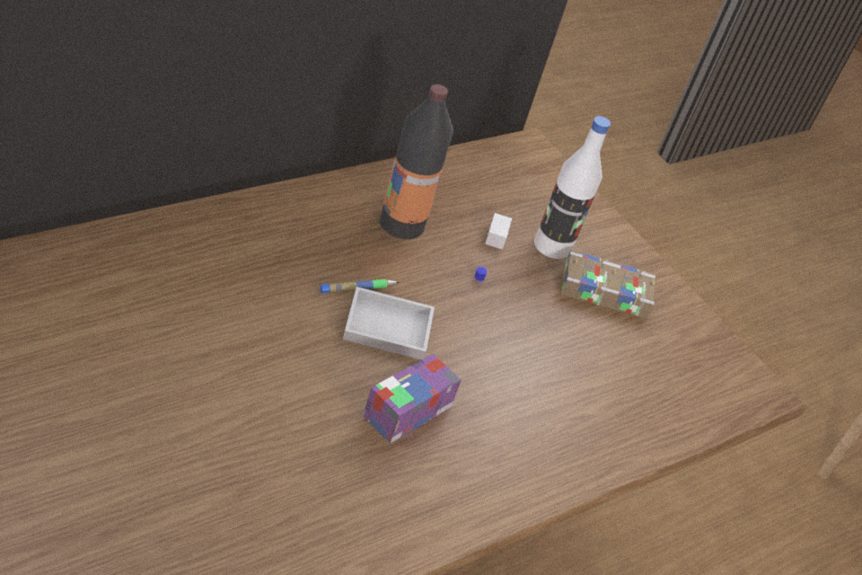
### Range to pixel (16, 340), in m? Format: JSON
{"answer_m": 1.8}

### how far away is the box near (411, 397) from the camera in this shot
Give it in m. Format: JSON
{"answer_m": 1.8}

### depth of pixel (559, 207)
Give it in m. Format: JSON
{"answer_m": 2.2}

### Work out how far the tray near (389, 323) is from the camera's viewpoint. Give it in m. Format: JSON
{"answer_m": 2.1}

